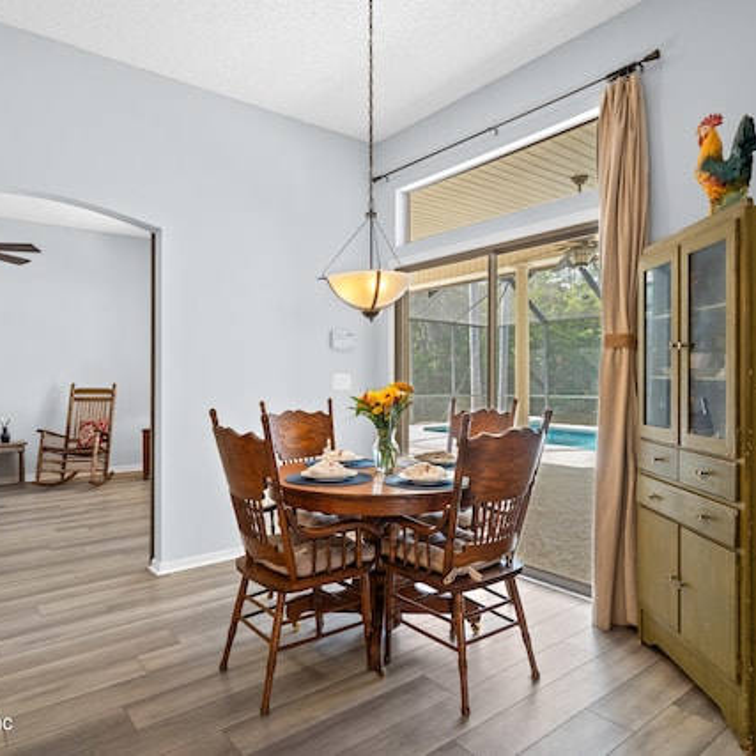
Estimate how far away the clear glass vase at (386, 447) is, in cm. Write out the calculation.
Edges: (385, 427), (388, 474)
Actual span ≈ 22.5 cm
Span in the image = √((388 − 385)² + (474 − 427)²) = 47 px
Focal length ≈ 560 px
Depth = focal length × actual span ÷ span in the image = 560 × 22.5 ÷ 47 = 268.1 cm
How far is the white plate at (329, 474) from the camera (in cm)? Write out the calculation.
Edges: (302, 476), (357, 473)
Actual span ≈ 24.8 cm
Span in the image = √((357 − 302)² + (476 − 473)²) = 55 px
Depth = focal length × actual span ÷ span in the image = 560 × 24.8 ÷ 55 = 252.5 cm
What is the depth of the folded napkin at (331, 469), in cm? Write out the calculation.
Edges: (301, 473), (354, 473)
Actual span ≈ 24.0 cm
Span in the image = 354 − 301 = 53 px
Depth = focal length × actual span ÷ span in the image = 560 × 24.0 ÷ 53 = 253.6 cm
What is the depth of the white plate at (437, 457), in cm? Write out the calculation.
Edges: (413, 456), (456, 458)
Actual span ≈ 22.5 cm
Span in the image = √((456 − 413)² + (458 − 456)²) = 43 px
Depth = focal length × actual span ÷ span in the image = 560 × 22.5 ÷ 43 = 293.0 cm
